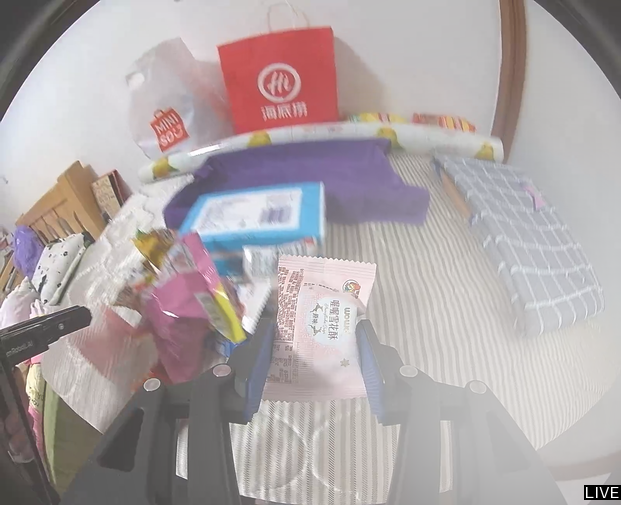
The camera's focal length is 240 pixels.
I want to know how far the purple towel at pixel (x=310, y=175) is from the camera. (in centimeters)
37.7 cm
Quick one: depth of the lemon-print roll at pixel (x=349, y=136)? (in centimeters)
40.3 cm
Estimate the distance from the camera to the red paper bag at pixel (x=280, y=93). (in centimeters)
38.3 cm
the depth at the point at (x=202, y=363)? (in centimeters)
18.7 cm
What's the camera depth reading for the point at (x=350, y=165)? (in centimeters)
39.2 cm
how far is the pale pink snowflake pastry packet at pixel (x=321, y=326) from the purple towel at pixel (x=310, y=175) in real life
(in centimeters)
32.3 cm
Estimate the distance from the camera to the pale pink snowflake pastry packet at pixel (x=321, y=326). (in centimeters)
10.7 cm
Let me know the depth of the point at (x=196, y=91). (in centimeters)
35.6 cm
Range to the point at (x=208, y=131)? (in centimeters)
42.9 cm
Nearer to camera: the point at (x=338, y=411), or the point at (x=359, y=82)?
the point at (x=338, y=411)
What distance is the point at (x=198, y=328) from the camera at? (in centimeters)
17.1 cm
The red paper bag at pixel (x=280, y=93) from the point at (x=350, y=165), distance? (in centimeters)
21.3 cm
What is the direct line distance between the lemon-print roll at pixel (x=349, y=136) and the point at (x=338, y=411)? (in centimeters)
43.3 cm
